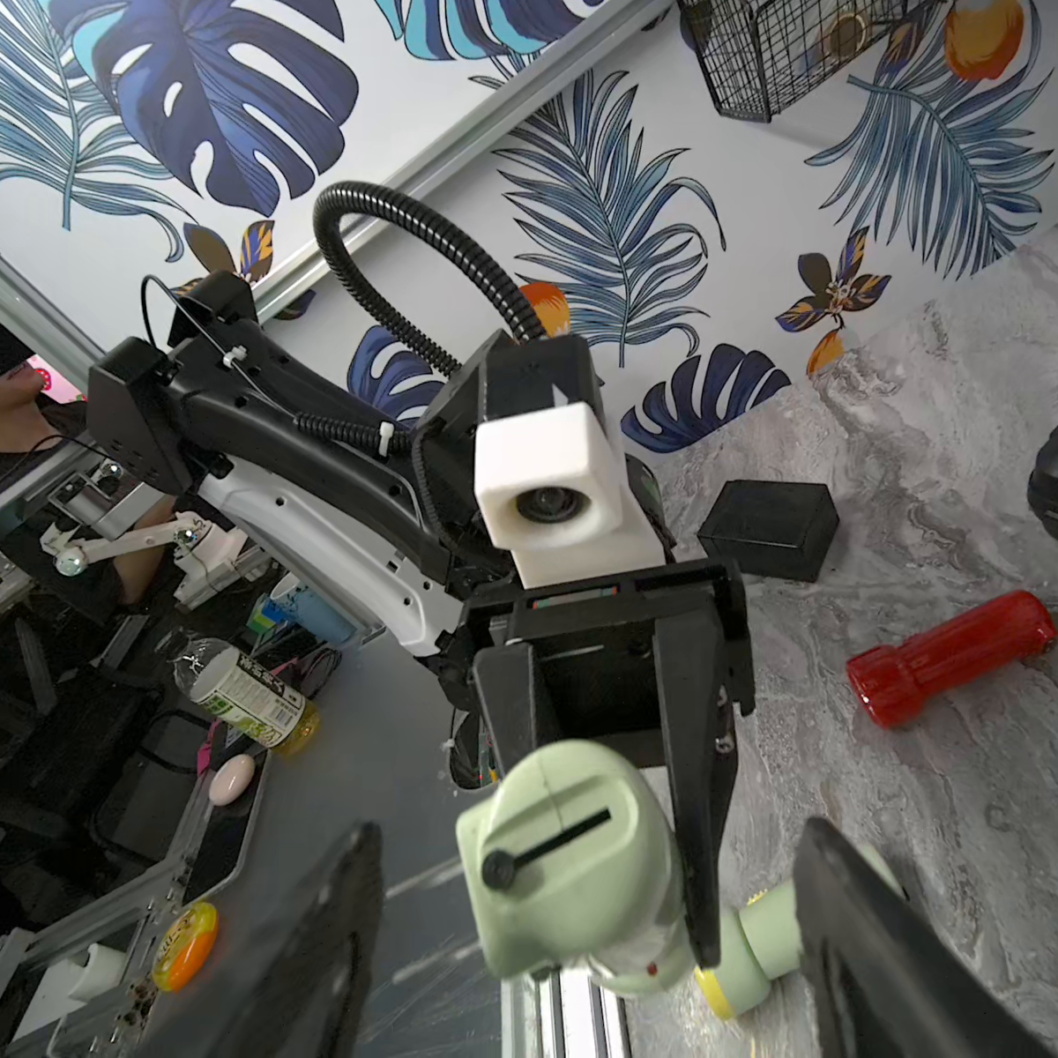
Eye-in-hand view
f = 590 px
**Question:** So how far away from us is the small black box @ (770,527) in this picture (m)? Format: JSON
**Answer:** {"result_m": 0.520}

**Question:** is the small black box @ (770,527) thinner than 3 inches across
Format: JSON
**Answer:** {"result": false}

